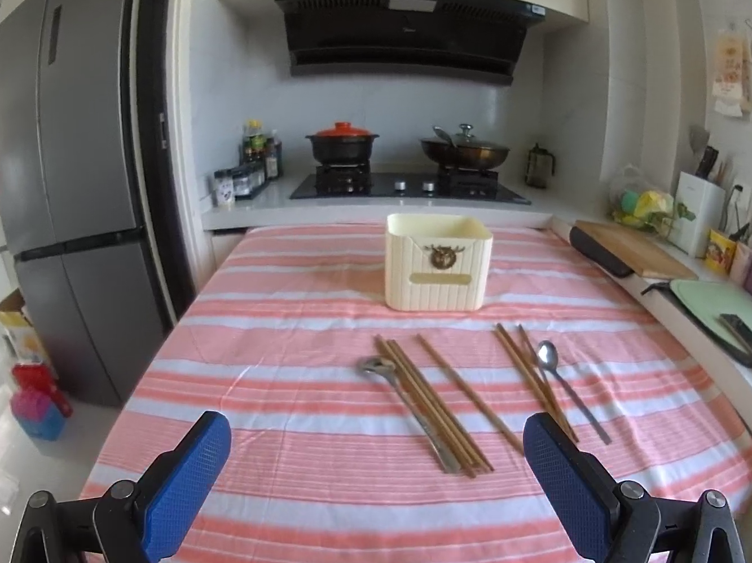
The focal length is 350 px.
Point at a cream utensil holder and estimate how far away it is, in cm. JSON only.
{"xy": [436, 256], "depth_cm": 49.6}
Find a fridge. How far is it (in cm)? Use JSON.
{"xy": [88, 258], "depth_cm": 84.9}
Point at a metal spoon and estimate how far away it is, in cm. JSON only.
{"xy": [377, 366], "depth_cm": 43.3}
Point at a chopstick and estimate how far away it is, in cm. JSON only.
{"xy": [452, 373], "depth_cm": 42.0}
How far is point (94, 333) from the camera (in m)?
0.999
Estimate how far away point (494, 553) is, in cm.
22.4
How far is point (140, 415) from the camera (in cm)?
33.7
